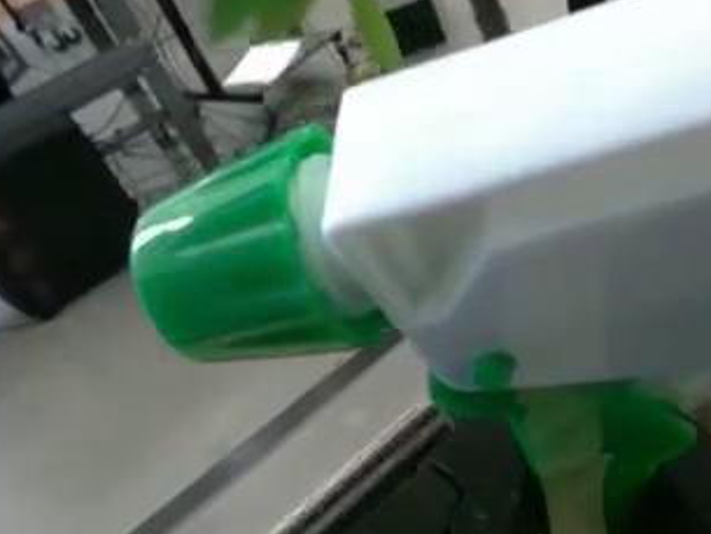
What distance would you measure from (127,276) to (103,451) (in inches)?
32.68

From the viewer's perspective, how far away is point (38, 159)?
253.8cm

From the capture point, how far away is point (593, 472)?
8.1 cm

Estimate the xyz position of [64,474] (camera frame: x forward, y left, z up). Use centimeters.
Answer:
(207.3, 72.0, -52.6)

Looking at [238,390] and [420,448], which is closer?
[420,448]

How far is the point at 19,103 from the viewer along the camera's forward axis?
2642mm

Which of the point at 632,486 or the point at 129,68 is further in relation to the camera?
the point at 129,68

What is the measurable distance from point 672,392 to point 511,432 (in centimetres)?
1.8

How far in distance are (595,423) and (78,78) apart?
289.9 centimetres

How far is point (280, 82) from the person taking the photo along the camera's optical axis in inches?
138.72

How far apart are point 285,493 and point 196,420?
16.31 inches

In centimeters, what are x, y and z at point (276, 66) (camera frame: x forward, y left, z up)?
(344.5, 32.9, 88.1)

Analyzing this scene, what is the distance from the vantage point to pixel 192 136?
3.080m

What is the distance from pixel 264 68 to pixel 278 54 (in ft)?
0.405

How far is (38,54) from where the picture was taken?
3.792 metres

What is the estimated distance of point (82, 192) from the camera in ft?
8.660

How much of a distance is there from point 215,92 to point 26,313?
1.243 m

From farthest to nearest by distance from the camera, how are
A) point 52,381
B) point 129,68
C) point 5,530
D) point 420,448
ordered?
point 129,68 → point 52,381 → point 5,530 → point 420,448

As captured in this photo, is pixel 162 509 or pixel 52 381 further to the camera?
pixel 52 381

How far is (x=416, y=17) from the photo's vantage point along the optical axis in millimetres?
3343

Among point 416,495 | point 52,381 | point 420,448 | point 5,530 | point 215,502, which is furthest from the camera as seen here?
point 52,381

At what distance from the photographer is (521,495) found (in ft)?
0.226

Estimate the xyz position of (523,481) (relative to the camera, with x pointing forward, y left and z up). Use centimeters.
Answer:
(7.2, -1.7, -2.1)
